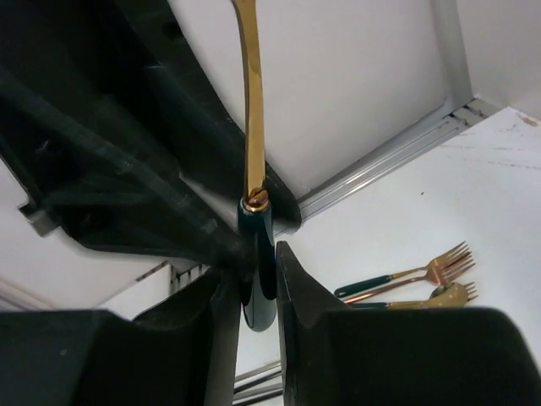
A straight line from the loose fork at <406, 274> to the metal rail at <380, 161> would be 11 inches long.
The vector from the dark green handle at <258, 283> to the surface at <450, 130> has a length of 25 inches.
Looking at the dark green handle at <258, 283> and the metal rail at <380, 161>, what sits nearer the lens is the dark green handle.
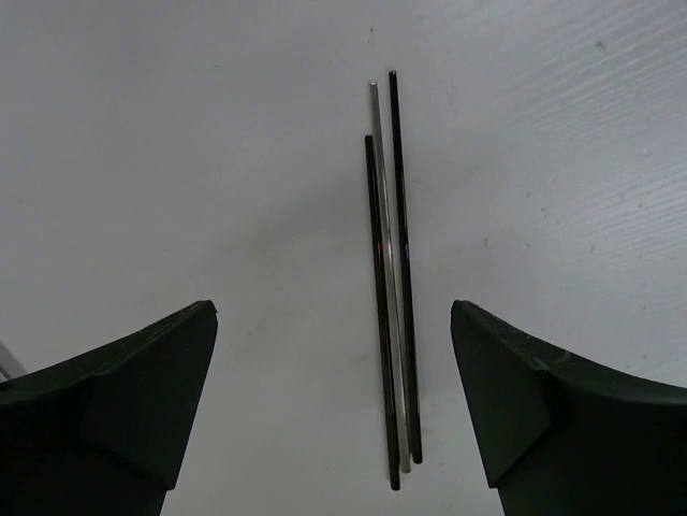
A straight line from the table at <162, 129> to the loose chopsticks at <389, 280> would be 6 inches long.
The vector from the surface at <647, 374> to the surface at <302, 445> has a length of 8 inches.
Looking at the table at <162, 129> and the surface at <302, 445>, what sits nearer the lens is the table at <162, 129>.
